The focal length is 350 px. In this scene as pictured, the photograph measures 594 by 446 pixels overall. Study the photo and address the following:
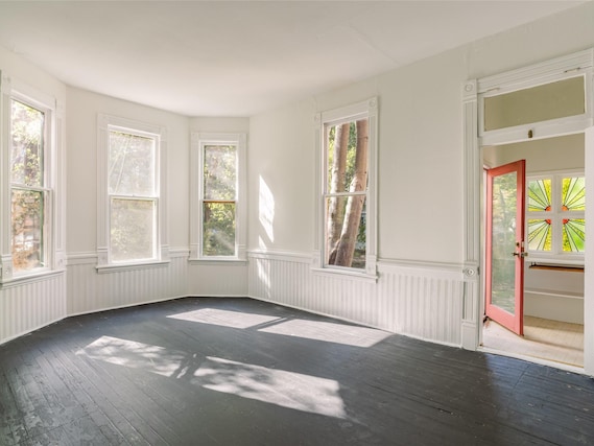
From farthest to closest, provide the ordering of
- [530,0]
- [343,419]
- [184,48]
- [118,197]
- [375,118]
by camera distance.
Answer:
1. [118,197]
2. [375,118]
3. [184,48]
4. [530,0]
5. [343,419]

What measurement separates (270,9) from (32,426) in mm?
3421

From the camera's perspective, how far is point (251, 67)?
3.98m

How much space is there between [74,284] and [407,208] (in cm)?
436

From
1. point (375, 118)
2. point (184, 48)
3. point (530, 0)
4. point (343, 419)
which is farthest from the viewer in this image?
point (375, 118)

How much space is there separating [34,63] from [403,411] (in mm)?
5001

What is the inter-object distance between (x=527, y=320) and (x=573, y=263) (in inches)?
43.5

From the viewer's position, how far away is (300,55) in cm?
369

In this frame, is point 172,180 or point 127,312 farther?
point 172,180

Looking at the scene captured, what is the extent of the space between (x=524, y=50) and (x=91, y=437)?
4467 mm

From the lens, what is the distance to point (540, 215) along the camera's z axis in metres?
5.24

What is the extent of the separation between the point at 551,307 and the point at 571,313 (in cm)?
22

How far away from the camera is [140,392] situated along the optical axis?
8.50 ft

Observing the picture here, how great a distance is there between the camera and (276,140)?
5.43 meters

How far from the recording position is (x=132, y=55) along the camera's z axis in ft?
12.2

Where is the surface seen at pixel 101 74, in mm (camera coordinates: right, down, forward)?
(-2329, -1770, 4174)

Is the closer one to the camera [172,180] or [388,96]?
[388,96]

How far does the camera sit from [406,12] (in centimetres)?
292

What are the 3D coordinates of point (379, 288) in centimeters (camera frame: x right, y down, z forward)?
(99, 79, 418)

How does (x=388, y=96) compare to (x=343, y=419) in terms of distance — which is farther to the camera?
(x=388, y=96)

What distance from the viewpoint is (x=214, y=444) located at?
6.59ft

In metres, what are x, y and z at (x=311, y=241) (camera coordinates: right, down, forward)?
(0.21, 0.27, 4.97)

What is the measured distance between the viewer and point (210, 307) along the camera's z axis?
5112mm
